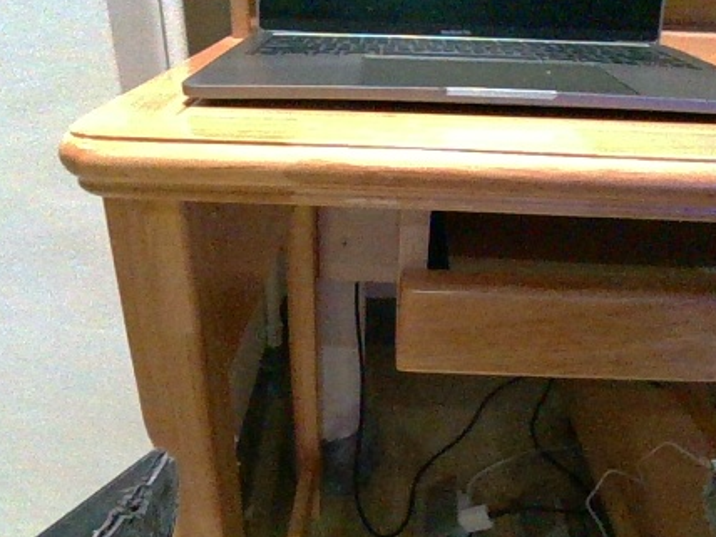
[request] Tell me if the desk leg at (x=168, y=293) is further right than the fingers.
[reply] no
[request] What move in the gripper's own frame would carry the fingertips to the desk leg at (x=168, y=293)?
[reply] 11.0 centimeters left, 7.0 centimeters down, 20.9 centimeters forward
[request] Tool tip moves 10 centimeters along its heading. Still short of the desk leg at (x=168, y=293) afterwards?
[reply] yes
